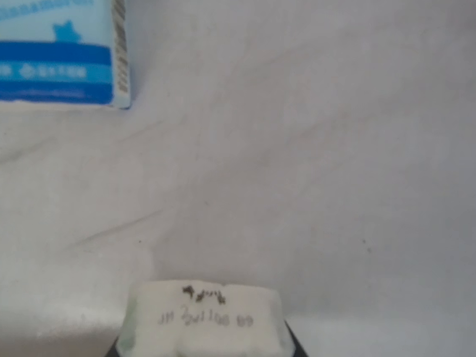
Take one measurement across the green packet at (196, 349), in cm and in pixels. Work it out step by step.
Physical size: about 4.4 cm
Endpoints: (117, 349), (294, 349)
Size in pixels = 294 - 117 = 177 px
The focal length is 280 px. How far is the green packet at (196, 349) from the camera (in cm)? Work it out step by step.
Distance = focal length * physical size / size in pixels = 280 * 4.4 / 177 = 7.0 cm
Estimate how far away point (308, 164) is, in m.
0.093
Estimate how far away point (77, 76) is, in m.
0.066
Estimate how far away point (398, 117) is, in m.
0.091
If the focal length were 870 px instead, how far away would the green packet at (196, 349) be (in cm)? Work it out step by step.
Distance = focal length * physical size / size in pixels = 870 * 4.4 / 177 = 21.6 cm
